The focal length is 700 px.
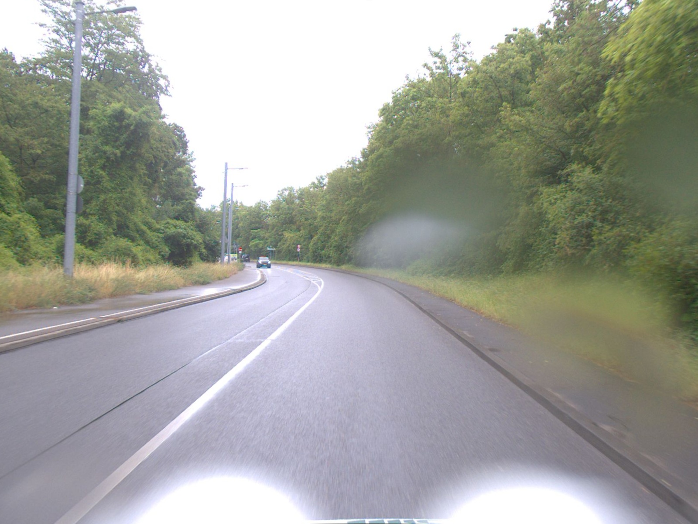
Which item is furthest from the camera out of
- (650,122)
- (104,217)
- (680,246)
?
(104,217)

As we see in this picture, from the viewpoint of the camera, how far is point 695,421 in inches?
248

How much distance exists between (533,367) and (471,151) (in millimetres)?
32356

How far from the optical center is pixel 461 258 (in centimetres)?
4536

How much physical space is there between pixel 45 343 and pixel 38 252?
2111 cm

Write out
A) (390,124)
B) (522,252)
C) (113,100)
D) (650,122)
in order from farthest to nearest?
1. (390,124)
2. (113,100)
3. (522,252)
4. (650,122)

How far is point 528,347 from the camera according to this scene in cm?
1168

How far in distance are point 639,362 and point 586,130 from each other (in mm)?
20645

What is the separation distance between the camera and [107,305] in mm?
21338

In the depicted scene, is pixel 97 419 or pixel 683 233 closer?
pixel 97 419

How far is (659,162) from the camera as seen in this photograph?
1728 cm

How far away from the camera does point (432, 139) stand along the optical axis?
1909 inches

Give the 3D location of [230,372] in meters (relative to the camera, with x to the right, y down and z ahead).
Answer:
(-1.62, 1.43, 9.67)

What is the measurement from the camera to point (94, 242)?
3780 centimetres

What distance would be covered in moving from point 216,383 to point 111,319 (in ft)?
29.1

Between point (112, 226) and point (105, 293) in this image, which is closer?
point (105, 293)

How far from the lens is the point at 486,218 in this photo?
34707 millimetres

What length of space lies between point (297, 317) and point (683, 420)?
13.5 metres

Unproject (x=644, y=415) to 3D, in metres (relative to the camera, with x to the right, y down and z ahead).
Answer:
(2.79, 1.38, 6.60)

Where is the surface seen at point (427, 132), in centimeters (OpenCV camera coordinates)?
(550, -860, 4884)

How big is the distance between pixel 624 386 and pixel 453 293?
16.9m

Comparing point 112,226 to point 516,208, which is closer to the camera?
point 516,208

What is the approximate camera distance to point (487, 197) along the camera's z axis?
34.2 m
